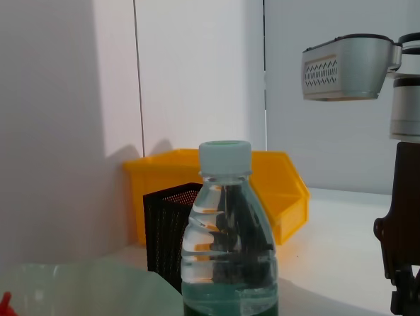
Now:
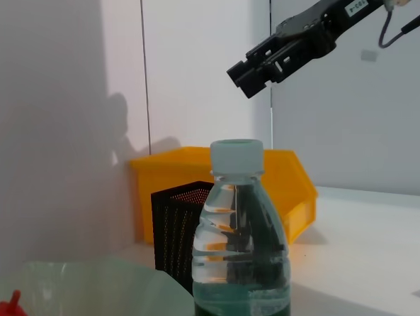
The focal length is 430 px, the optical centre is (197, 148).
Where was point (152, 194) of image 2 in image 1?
[144, 196]
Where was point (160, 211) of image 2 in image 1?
[152, 212]
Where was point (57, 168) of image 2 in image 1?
[49, 170]
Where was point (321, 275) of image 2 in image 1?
[313, 275]
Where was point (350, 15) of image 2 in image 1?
moved
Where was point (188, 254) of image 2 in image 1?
[178, 255]
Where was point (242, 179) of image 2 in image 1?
[230, 179]
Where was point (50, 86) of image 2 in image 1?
[43, 88]
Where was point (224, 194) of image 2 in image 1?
[213, 195]
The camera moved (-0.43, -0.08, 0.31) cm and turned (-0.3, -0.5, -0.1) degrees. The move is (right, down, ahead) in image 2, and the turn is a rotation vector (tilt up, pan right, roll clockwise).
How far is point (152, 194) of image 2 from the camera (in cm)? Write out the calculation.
Same point in image 1: (144, 196)
Lens distortion: small
Without the rotation = (144, 196) rotated by (0.3, 0.5, 0.1) degrees = (148, 194)
Shift in x = 148 − 152 = -4 px, too small to triangulate
Depth ≈ 42.4 cm
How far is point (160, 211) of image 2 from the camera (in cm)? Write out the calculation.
Same point in image 1: (152, 212)
Lens distortion: small
Without the rotation = (152, 212) rotated by (0.3, 0.5, 0.1) degrees = (156, 210)
Shift in x = 156 − 160 = -4 px, too small to triangulate
Depth ≈ 41.9 cm
